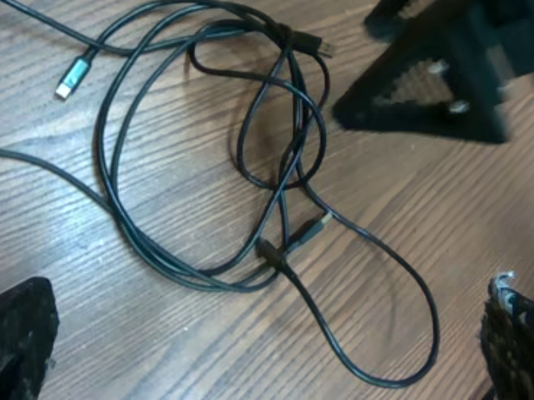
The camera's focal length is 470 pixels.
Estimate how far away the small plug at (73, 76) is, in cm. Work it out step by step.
True span ≈ 3.1 cm
Edge pixels: (59, 97), (86, 58)
Span in the image = √((86 - 59)² + (97 - 58)²) = 47 px
Depth = focal length × true span / span in the image = 470 × 3.1 / 47 = 31.0 cm
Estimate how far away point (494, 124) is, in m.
0.198
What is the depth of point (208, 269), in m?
0.328
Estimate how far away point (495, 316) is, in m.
0.091
